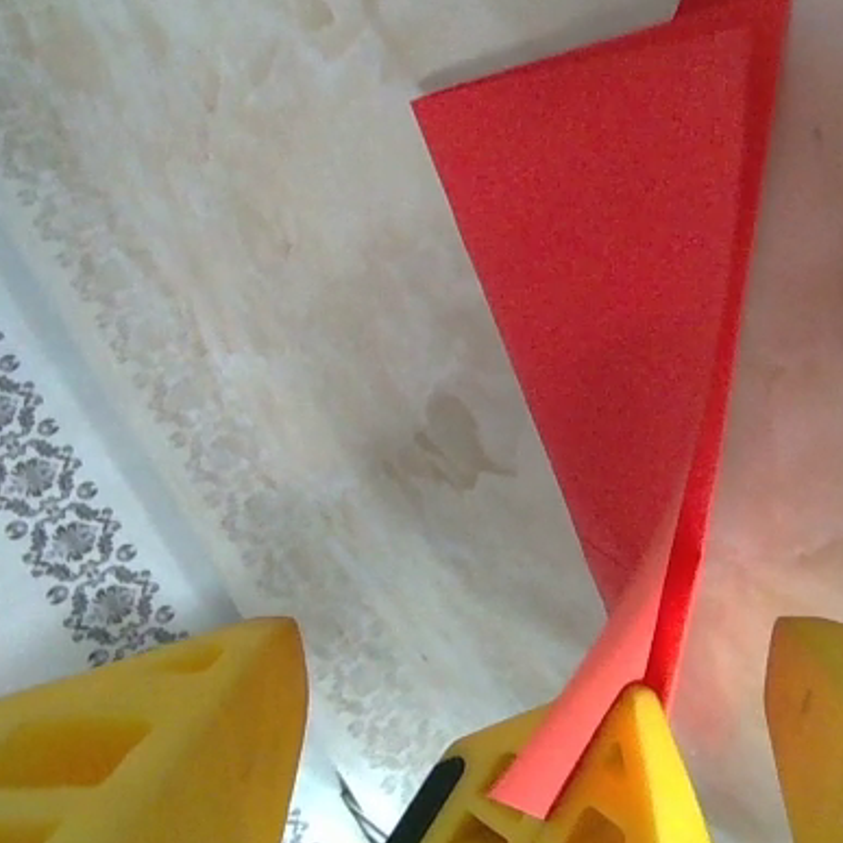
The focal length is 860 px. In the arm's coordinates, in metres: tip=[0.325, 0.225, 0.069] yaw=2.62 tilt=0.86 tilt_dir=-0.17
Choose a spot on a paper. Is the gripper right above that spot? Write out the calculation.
Paper: at (602, 168)
Where the gripper would land: (833, 398)
Offset right in the image ≈ -0.046 m
Offset up in the image ≈ 0.020 m
Image right, in the arm's axes = (cos(yaw), sin(yaw)) = (cos(2.62), sin(2.62)) = (-0.867, 0.498)
Image up, in the arm's axes = (-sin(yaw), cos(yaw)) = (-0.498, -0.867)
Move = offset right · image right + offset up · image up = -0.046 · (-0.867, 0.498) + 0.020 · (-0.498, -0.867) = (0.030, -0.040) m
Target = tip + move = (0.325, 0.225) + (0.030, -0.040) = (0.355, 0.185) m
Distance to move = √(0.030² + (-0.040)²) = 0.050 m
Lined up (within 0.02 m)? 0.050 ≥ 0.02, so no
